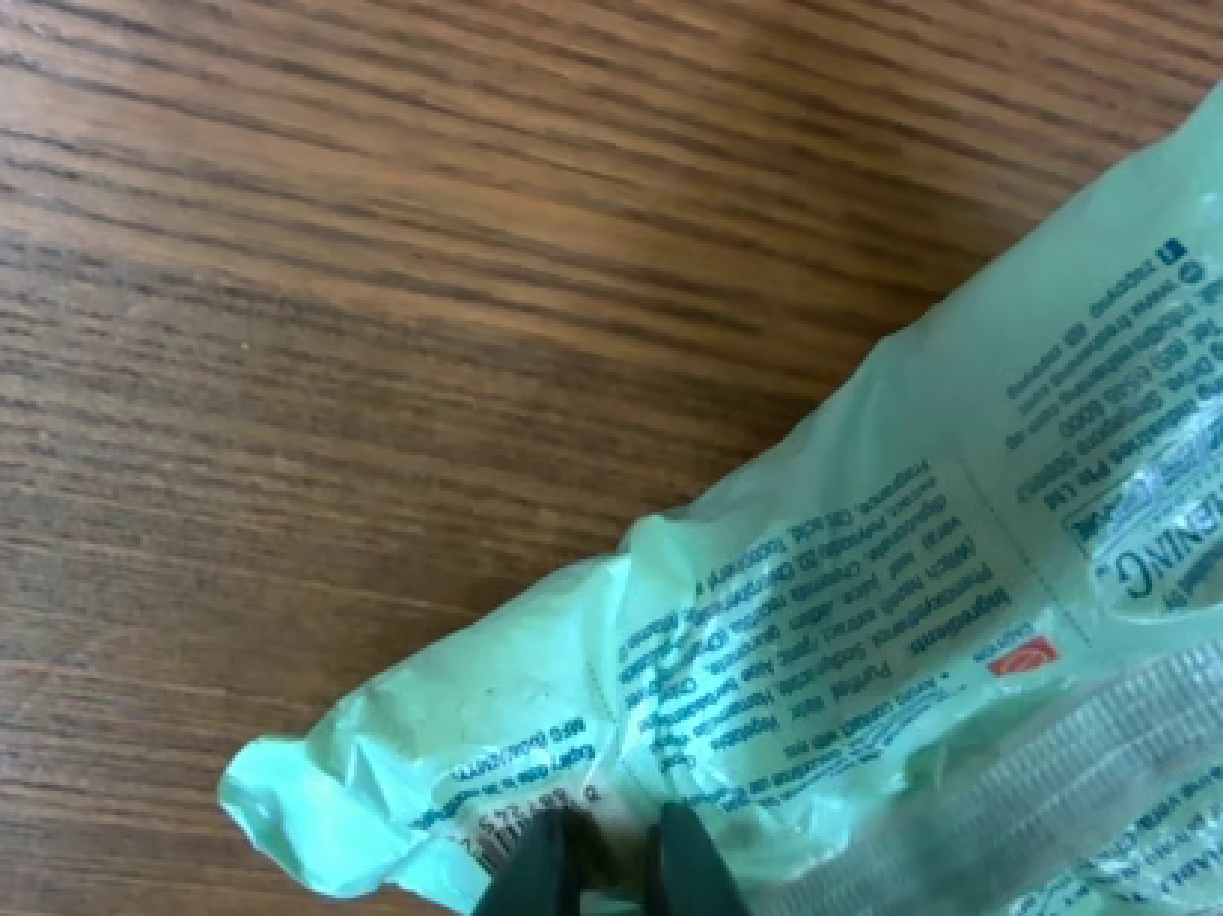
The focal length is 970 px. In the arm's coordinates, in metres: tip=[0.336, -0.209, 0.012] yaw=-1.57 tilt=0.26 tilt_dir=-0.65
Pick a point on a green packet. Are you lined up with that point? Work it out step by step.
Green packet: at (1054, 661)
Spot straight below the gripper: (580, 744)
Gap right in the picture ≈ 0.036 m
Gap up in the picture ≈ 0.025 m
Picture right, in the arm's axes = (cos(yaw), sin(yaw)) = (cos(-1.57), sin(-1.57)) = (0.001, -1.000)
Picture up, in the arm's axes = (-sin(yaw), cos(yaw)) = (1.000, 0.001)
Move = gap right · picture right + gap up · picture up = 0.036 · (0.001, -1.000) + 0.025 · (1.000, 0.001) = (0.025, -0.036) m
Goal = tip + move = (0.336, -0.209) + (0.025, -0.036) = (0.361, -0.245) m
Length of the move = √(0.025² + (-0.036)²) = 0.044 m
Lined up (within 0.02 m)? 0.044 ≥ 0.02, so no
